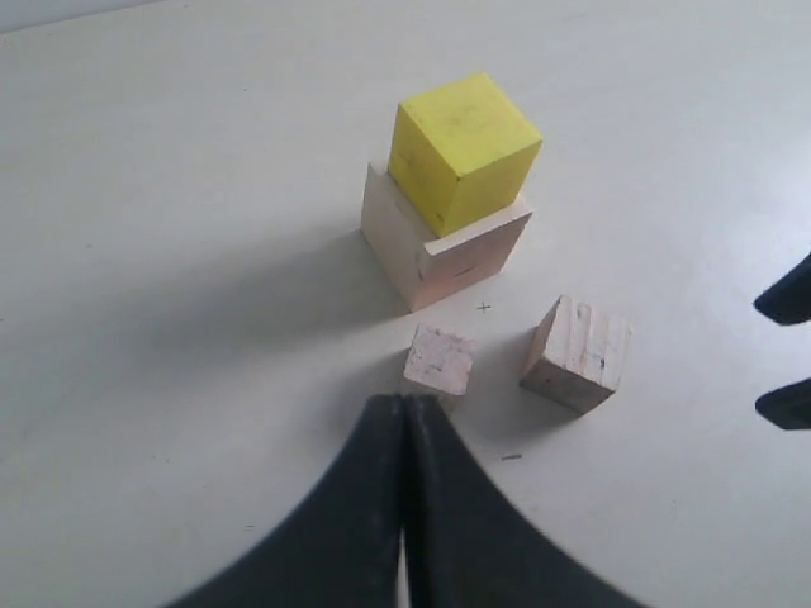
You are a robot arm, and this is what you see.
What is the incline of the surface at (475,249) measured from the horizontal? 89 degrees.
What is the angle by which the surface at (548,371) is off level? 89 degrees.
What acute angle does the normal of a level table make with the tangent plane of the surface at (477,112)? 89 degrees.
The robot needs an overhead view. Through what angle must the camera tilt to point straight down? 28 degrees.
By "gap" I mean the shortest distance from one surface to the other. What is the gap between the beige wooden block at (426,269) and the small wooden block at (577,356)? 1.9in.
